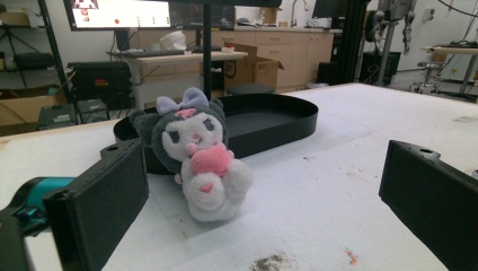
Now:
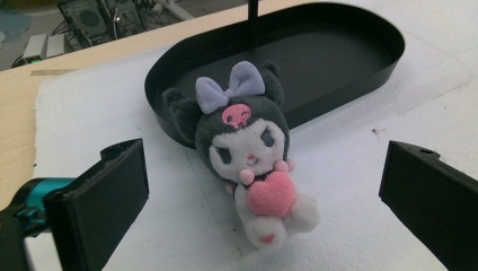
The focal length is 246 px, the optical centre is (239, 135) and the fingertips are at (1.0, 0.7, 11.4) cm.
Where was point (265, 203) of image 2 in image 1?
[204, 159]
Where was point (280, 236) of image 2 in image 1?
[218, 186]
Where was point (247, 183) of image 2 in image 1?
[191, 152]
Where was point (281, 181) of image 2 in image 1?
[219, 148]
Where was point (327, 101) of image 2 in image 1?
[264, 136]
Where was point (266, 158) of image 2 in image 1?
[208, 138]
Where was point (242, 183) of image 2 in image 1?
[187, 155]
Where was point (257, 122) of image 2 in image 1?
[200, 113]
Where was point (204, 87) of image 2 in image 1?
[162, 99]
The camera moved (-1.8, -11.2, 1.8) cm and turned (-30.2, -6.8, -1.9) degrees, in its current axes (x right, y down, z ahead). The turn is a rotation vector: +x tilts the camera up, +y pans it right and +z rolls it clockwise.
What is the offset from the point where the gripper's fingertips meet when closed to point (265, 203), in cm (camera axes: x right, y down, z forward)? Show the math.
Same point in image 1: (204, 159)
Lens distortion: small
With the camera's turn undone = (204, 159) rotated by (30.2, 6.8, 1.9) degrees = (234, 22)
Disparity in y = 22 - 203 = -181 px
Pixels from centre = 22 - 135 = -113 px
Depth = (focal length · move down - pixels from centre · move ahead) / disparity = (246 · (-11.2) - (-113) · 1.8) / (-181) = (-2755.2 - (-203.4)) / (-181) = -2551.8 / (-181) = 14.1 cm
Right of the camera = (x - centre x) · depth / focal length = (265 - 239) · 14.1 / 246 = 1.5 cm
Down from the camera = (y - centre y) · depth / focal length = (203 - 135) · 14.1 / 246 = 3.9 cm
Offset = (right, down, depth) - fingertips = (1.5, 3.9, 14.1) - (1.0, 0.7, 11.4) = (0.5, 3.2, 2.7) cm
Between the fingers? no
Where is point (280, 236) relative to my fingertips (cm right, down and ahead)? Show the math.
Same point in image 1: (218, 186)
Lens distortion: small
With the camera's turn undone = (218, 186) rotated by (30.2, 6.8, 1.9) degrees = (248, 52)
Disparity in y = 52 - 236 = -184 px
Pixels from centre = 52 - 135 = -83 px
Depth = (focal length · move down - pixels from centre · move ahead) / disparity = (246 · (-11.2) - (-83) · 1.8) / (-184) = (-2755.2 - (-149.4)) / (-184) = -2605.8 / (-184) = 14.2 cm
Right of the camera = (x - centre x) · depth / focal length = (280 - 239) · 14.2 / 246 = 2.4 cm
Down from the camera = (y - centre y) · depth / focal length = (236 - 135) · 14.2 / 246 = 5.8 cm
Offset = (right, down, depth) - fingertips = (2.4, 5.8, 14.2) - (1.0, 0.7, 11.4) = (1.4, 5.1, 2.8) cm
Between the fingers? no
